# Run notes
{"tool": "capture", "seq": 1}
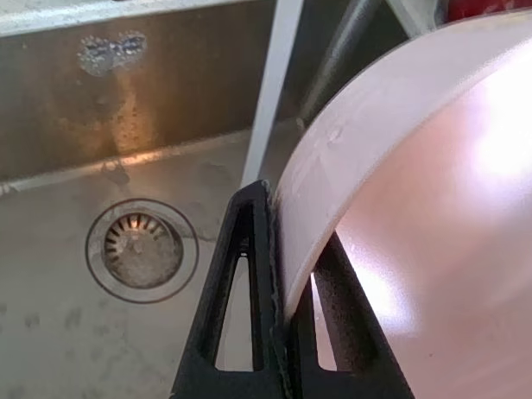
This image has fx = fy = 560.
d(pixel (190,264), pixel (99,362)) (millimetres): 135
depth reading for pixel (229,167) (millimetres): 649
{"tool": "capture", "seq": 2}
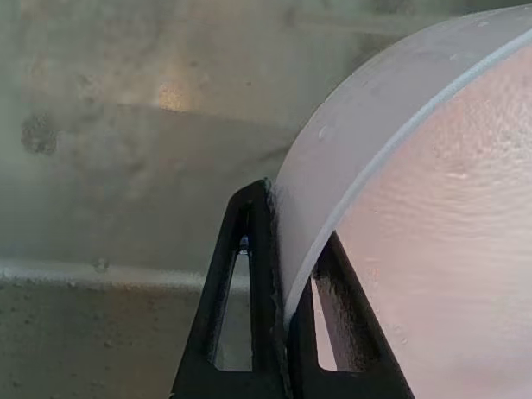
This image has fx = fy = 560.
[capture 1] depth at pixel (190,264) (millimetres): 585
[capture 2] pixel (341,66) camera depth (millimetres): 358
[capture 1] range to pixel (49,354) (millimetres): 512
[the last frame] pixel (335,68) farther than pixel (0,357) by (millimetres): 80
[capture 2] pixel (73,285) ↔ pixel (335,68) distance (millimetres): 212
